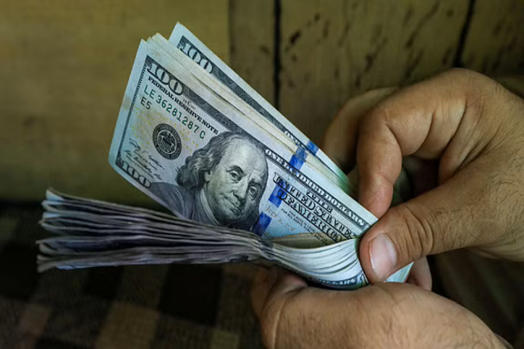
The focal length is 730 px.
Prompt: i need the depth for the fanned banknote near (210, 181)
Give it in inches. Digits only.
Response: 13.7

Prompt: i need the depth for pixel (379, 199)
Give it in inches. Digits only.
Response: 13.6

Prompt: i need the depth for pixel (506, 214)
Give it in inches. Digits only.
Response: 13.5

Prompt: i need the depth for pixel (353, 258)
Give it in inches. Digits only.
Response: 13.4

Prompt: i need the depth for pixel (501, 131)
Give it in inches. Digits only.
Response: 13.8

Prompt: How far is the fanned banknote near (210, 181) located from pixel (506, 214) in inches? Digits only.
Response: 5.5

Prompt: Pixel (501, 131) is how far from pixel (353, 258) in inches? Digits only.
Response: 3.7

